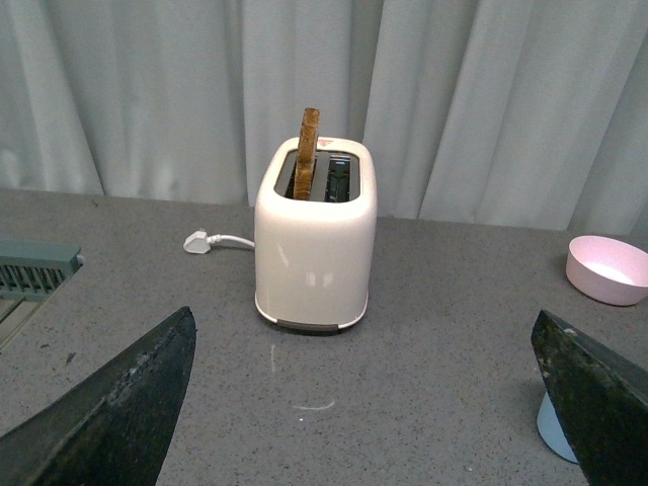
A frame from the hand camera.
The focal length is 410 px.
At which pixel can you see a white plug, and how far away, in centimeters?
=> (204, 242), 59.3 cm
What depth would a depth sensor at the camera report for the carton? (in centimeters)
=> Not in this picture
